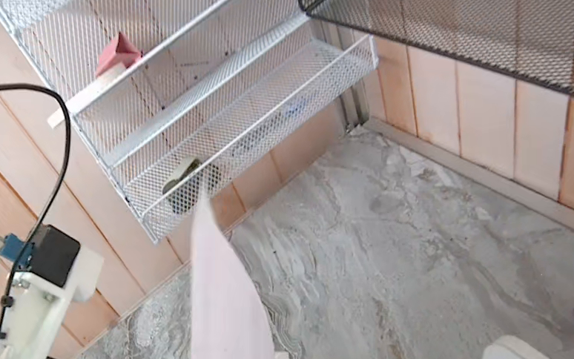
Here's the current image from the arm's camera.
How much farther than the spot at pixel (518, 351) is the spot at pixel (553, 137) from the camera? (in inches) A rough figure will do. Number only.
12
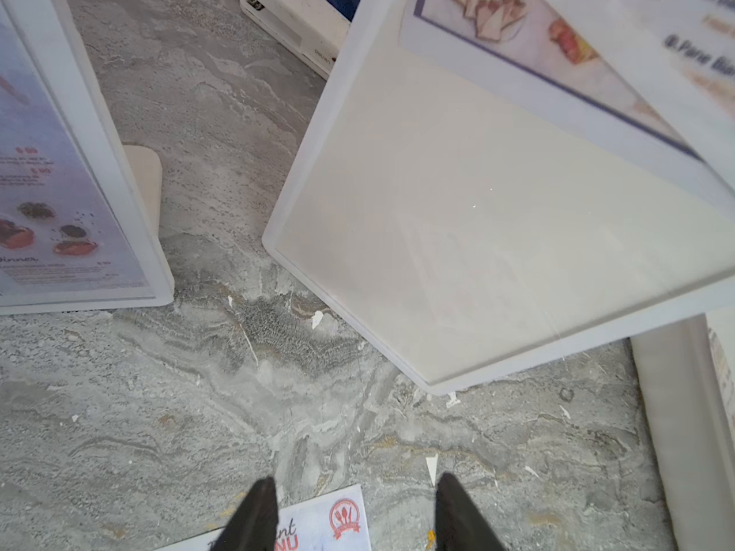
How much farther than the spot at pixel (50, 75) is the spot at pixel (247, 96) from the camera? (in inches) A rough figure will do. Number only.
7
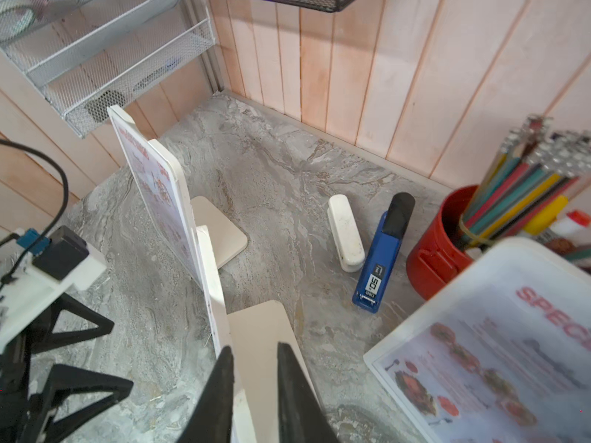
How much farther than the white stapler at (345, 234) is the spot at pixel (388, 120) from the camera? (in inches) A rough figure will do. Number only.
3
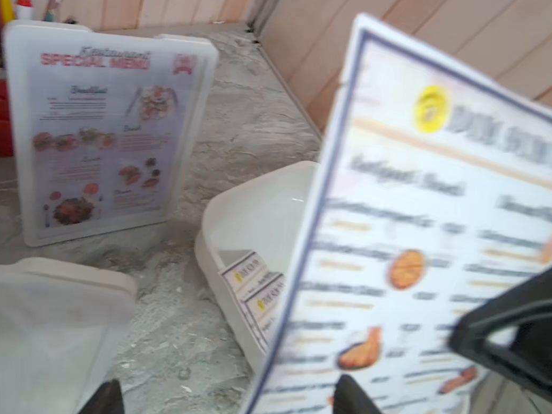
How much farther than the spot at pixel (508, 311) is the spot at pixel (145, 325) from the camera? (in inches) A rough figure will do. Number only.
9
